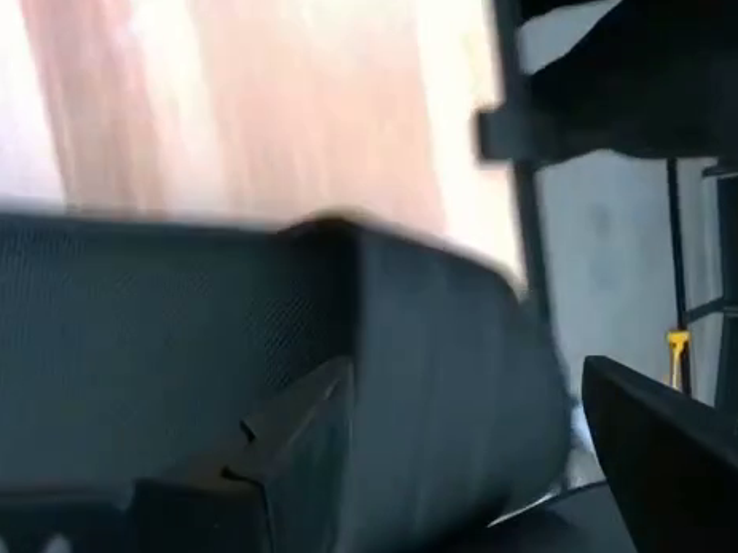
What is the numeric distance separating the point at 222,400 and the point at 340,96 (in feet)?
0.398

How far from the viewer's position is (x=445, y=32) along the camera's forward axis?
227 millimetres

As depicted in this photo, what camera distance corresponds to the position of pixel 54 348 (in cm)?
13.4

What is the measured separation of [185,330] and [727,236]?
2120 mm

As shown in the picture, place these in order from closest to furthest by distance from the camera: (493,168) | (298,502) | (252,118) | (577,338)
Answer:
(298,502) → (252,118) → (493,168) → (577,338)

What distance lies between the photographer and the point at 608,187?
1.544 metres

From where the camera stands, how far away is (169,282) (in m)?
0.147

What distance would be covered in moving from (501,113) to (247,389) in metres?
0.175

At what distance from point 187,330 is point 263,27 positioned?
111mm

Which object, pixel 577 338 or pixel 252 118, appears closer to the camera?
pixel 252 118

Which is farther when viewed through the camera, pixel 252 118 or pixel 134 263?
pixel 252 118

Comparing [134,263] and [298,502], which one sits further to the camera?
[134,263]

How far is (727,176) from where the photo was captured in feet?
5.638

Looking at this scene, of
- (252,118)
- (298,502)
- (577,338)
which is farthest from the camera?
(577,338)

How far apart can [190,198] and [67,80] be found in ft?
0.151

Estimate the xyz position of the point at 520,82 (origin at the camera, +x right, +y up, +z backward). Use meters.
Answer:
(0.076, 0.097, -0.251)

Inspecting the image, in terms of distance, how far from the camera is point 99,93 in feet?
0.537

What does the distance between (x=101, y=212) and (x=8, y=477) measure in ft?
0.248

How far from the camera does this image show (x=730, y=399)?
1892 mm

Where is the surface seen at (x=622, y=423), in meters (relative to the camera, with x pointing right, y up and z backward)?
(0.044, -0.025, -0.084)

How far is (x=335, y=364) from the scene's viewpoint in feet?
0.332

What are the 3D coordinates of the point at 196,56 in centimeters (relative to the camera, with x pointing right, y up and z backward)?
(-5.6, 7.3, -17.7)

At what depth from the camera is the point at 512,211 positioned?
250 millimetres
